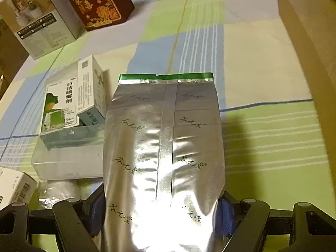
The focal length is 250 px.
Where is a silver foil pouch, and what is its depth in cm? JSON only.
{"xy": [165, 152], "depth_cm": 12.7}
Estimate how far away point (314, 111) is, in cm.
21.4
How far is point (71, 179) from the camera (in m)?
0.26
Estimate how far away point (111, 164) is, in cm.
12.8
